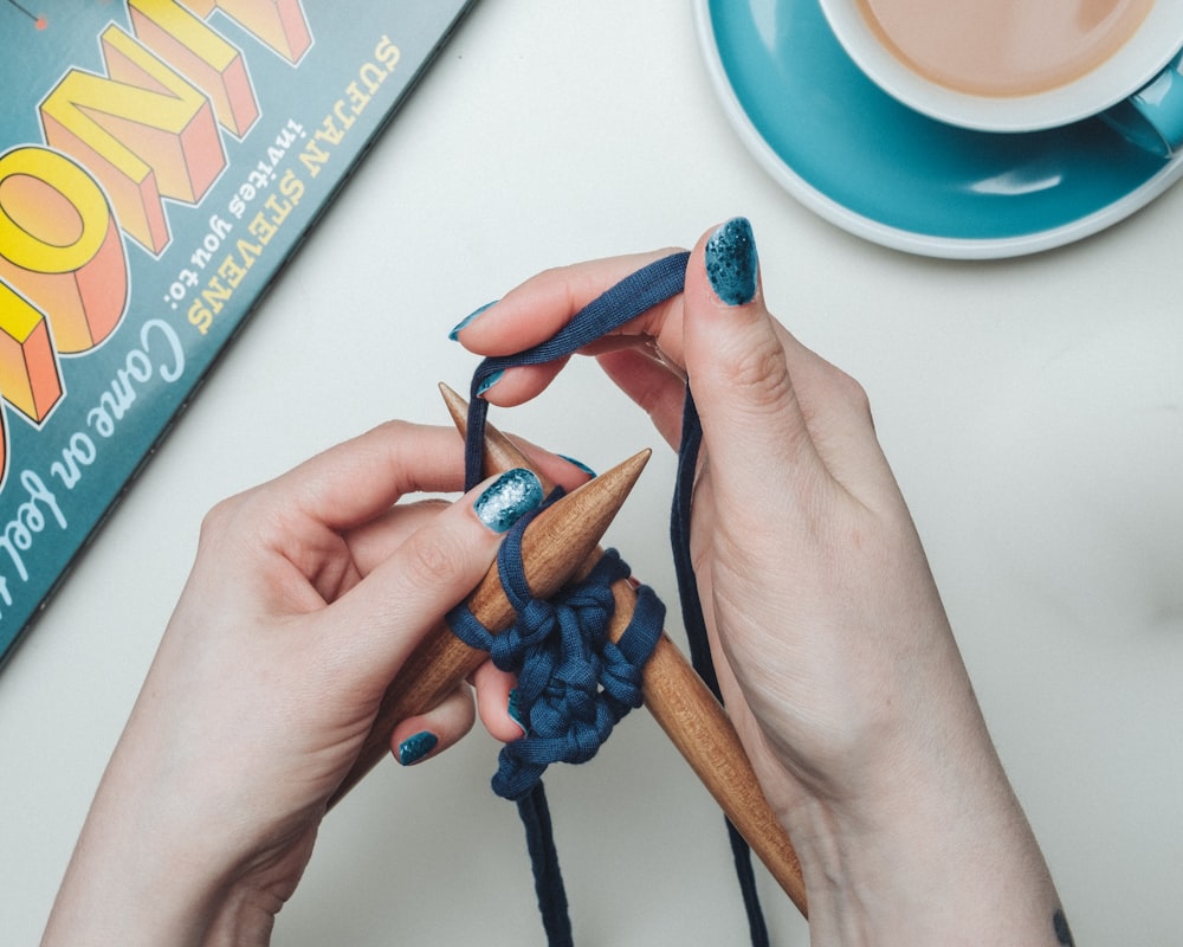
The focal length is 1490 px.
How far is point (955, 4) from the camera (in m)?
0.42
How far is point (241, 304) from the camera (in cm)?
44.8
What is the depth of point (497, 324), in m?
0.37
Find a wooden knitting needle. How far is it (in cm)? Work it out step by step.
Pixel: (681, 706)
Edge pixels: (440, 384), (805, 914)
Size in the image = √((805 - 440)² + (914 - 384)²) = 644 px
True size ≈ 15.5 cm
Depth = focal length × true size / size in the image = 1490 × 15.5 / 644 = 35.9 cm
